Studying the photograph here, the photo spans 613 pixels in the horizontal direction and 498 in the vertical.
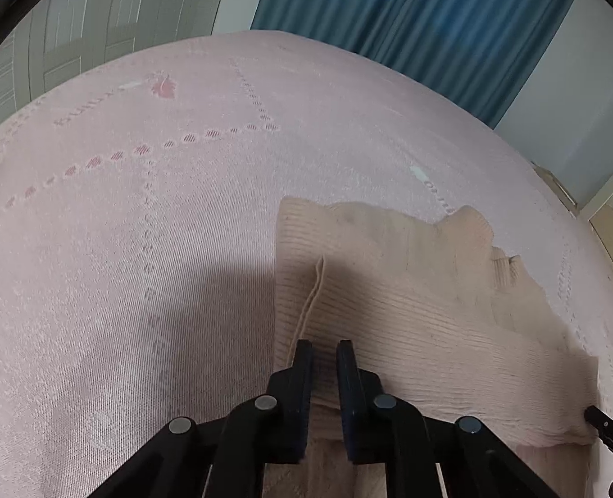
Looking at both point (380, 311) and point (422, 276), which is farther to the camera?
point (422, 276)

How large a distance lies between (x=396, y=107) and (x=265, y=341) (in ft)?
1.953

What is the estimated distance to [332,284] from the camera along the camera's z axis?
142 mm

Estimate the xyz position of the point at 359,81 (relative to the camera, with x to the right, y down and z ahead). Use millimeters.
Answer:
(127, -436, 612)

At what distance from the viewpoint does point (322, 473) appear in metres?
0.094

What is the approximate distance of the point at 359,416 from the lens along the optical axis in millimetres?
67

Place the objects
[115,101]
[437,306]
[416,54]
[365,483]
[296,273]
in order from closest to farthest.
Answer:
1. [365,483]
2. [296,273]
3. [437,306]
4. [115,101]
5. [416,54]

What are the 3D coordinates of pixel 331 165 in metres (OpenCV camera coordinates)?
(0.024, -0.085, 0.270)

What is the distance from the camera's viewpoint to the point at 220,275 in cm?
15.5

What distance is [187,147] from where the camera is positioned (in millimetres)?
227

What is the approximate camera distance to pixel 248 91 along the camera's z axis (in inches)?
13.89

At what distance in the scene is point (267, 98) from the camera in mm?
351

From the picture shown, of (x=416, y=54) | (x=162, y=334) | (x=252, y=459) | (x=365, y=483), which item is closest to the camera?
(x=252, y=459)

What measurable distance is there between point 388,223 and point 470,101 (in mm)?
1935

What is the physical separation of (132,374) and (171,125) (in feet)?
0.805

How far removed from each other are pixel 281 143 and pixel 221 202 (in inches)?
4.49

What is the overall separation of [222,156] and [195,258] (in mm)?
115

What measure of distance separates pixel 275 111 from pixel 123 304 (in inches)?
11.46

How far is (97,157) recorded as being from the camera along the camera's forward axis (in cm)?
19.0

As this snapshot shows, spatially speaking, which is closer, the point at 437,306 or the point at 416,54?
the point at 437,306

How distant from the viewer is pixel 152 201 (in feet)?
0.577

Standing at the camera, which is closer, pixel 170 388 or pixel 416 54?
pixel 170 388

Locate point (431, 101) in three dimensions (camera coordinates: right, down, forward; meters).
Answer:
(0.444, -0.559, 0.843)
